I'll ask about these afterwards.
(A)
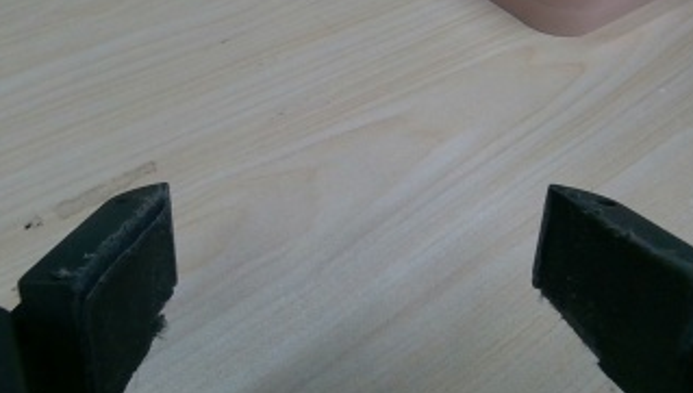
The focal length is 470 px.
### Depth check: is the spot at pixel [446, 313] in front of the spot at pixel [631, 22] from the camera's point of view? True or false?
True

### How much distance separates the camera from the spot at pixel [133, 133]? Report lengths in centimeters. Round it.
19 centimetres

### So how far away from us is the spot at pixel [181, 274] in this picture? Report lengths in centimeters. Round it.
15 centimetres

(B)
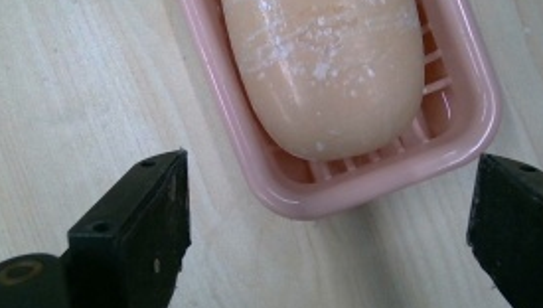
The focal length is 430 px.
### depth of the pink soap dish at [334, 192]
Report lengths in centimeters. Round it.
13 centimetres

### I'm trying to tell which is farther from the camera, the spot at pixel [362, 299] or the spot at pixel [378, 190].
The spot at pixel [362, 299]

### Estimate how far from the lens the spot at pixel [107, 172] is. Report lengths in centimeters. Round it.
17 centimetres

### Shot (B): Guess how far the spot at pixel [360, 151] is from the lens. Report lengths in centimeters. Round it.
13 centimetres

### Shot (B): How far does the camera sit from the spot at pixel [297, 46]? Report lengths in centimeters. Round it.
12 centimetres

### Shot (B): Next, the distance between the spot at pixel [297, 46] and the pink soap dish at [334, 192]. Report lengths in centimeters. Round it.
5 centimetres

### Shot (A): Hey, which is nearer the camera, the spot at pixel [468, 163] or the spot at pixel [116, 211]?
The spot at pixel [116, 211]

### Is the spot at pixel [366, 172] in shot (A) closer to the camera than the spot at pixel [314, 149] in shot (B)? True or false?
False

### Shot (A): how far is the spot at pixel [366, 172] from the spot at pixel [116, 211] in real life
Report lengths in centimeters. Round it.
11 centimetres

